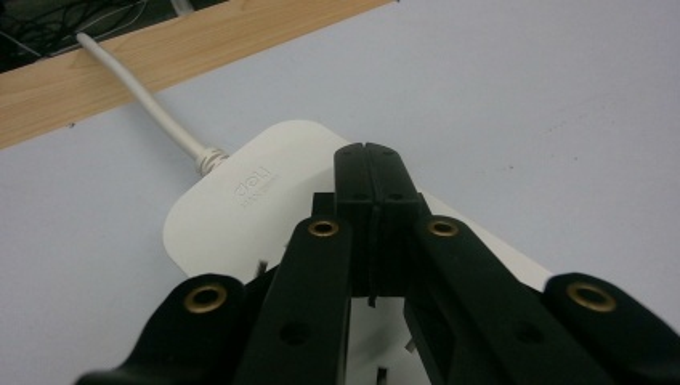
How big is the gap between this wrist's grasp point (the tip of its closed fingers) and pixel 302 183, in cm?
1.9

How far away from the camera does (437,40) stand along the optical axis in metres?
0.21

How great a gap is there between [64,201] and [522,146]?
0.21 metres

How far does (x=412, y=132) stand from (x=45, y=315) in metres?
0.17

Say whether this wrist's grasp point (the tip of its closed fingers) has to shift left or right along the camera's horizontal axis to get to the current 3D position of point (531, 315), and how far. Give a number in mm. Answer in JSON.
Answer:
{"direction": "right", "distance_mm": 25}

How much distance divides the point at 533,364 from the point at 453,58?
186 mm

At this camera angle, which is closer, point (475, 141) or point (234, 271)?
point (234, 271)

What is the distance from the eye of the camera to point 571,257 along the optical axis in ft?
0.44

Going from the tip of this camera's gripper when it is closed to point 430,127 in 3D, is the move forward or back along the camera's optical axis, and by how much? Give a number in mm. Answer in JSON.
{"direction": "forward", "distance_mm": 63}

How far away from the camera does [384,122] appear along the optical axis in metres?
0.17

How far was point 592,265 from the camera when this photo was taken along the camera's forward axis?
0.432ft

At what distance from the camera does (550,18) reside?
0.712 feet

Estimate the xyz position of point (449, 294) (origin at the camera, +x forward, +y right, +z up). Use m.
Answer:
(0.061, 0.019, -0.018)

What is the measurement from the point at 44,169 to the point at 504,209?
20.8 cm

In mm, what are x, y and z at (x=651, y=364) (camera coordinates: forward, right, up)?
(48, 43, -24)

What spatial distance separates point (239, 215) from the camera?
0.11 m

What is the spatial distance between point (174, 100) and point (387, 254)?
156 mm

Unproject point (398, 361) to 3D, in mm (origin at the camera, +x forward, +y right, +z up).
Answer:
(84, 14, -41)

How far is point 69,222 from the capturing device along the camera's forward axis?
0.15 meters

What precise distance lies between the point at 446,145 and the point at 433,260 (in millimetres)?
108

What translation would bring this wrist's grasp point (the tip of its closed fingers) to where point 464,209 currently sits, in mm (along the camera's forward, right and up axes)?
(38, 47, -12)

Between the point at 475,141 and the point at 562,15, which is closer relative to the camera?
the point at 475,141

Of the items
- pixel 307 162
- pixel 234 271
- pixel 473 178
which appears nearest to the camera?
pixel 234 271

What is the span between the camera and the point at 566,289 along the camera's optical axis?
0.204 ft

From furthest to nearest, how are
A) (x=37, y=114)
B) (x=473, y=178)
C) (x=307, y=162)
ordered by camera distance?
(x=37, y=114), (x=473, y=178), (x=307, y=162)

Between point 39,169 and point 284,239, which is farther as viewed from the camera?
point 39,169

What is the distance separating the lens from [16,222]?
0.481ft
